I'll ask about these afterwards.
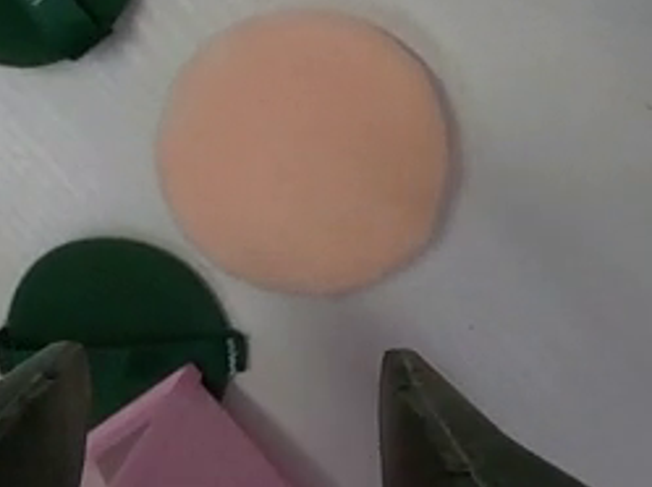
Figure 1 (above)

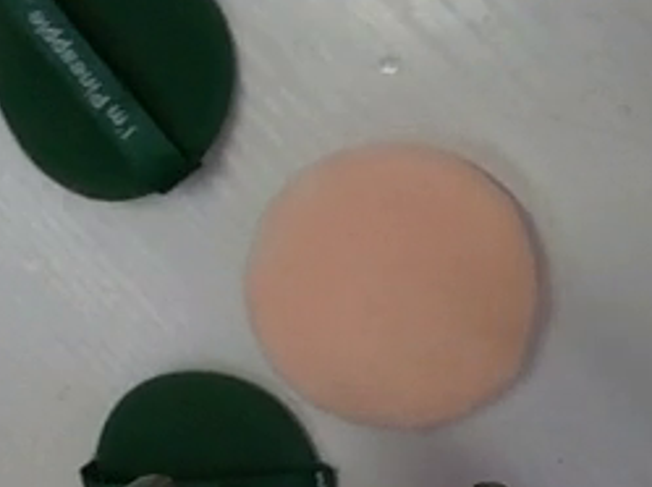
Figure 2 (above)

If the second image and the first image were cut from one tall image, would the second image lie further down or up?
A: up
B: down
A: up
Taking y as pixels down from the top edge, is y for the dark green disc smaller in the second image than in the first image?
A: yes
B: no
B: no
